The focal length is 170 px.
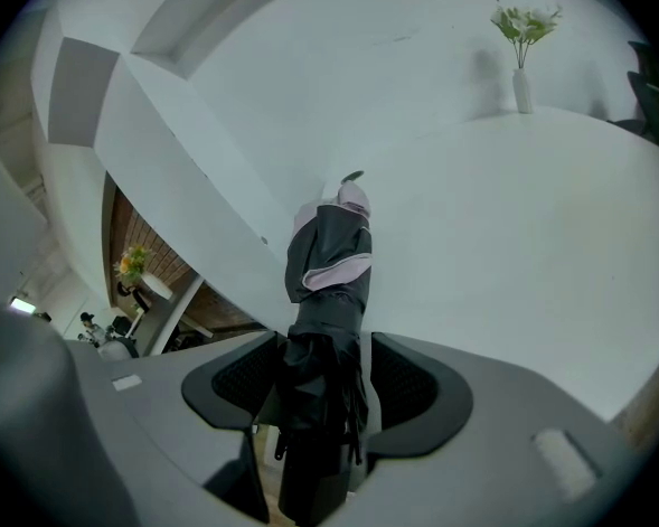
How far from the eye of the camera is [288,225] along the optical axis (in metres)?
0.59

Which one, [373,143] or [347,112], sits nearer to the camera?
[347,112]

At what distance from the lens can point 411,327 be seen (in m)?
0.12

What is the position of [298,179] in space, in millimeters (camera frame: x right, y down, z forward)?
(-101, -274, 507)

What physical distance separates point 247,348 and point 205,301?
152.5cm

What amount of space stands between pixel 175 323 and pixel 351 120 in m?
1.10

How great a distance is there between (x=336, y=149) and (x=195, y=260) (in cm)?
64.2

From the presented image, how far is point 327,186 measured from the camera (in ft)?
1.55

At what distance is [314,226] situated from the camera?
12.3cm

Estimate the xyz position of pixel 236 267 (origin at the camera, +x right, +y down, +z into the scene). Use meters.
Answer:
(-0.326, 0.019, 0.547)

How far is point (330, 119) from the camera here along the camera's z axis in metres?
0.38

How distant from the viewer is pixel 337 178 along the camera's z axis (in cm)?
46.6

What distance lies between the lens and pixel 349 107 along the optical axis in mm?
350

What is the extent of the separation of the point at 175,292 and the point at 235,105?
102.0cm

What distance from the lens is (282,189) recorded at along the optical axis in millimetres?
533

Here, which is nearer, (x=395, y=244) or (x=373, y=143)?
(x=395, y=244)

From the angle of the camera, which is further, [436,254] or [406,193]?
[406,193]
